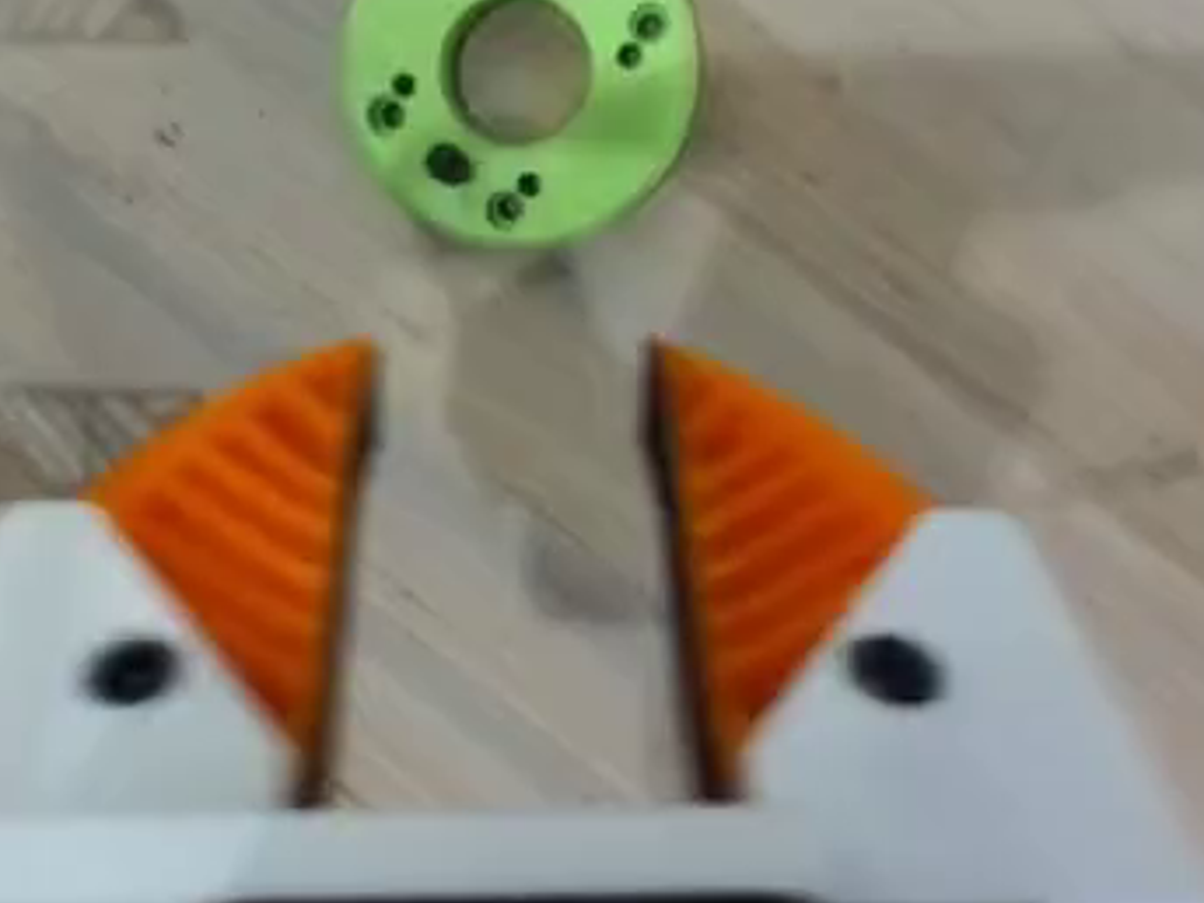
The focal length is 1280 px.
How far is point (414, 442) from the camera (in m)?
0.355
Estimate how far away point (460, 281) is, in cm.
34.5
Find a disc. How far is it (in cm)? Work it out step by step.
Location: (523, 61)
Edge pixels: (344, 66), (698, 66)
Size in the image = 698 - 344 = 354 px
Physical size: about 8.7 cm
Depth = focal length * physical size / size in the image = 1280 * 8.7 / 354 = 31.5 cm
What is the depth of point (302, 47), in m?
0.341
